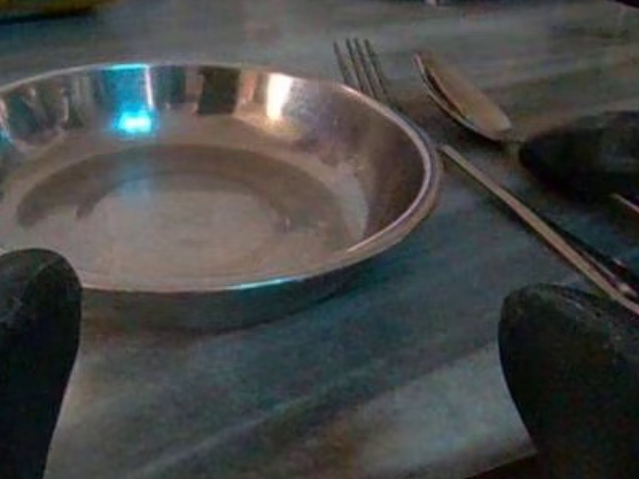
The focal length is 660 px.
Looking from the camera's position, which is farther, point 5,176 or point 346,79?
point 346,79

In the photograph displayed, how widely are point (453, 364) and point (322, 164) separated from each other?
99 mm

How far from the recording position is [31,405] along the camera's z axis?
0.076 m

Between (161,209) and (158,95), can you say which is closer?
(161,209)

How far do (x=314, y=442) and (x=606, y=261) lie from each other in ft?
0.393

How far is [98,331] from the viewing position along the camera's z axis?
16.3cm

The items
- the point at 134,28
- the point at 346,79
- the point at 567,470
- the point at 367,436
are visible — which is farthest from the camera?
the point at 134,28

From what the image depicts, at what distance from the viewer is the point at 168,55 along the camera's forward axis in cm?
35.4

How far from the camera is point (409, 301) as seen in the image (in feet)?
0.617

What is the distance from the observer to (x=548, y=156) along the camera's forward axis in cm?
25.7

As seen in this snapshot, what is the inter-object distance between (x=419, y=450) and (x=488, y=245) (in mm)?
88

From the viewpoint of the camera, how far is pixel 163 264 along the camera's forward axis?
0.195 meters

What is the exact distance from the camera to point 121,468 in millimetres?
131

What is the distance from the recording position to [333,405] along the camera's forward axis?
0.153 m

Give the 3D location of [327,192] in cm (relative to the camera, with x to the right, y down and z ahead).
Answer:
(0.2, -1.7, 23.0)

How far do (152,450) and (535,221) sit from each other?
0.500 feet

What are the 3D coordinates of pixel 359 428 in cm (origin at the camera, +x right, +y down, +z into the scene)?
(0.9, 4.3, 15.0)

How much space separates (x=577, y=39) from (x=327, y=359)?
36.4cm

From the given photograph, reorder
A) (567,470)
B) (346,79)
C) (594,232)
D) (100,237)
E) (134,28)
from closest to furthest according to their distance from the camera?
(567,470) → (100,237) → (594,232) → (346,79) → (134,28)

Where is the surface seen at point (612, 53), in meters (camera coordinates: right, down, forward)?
(0.181, -0.116, 0.430)

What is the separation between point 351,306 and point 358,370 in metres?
0.025

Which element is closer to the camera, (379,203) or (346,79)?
(379,203)

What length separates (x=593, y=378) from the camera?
0.081 metres
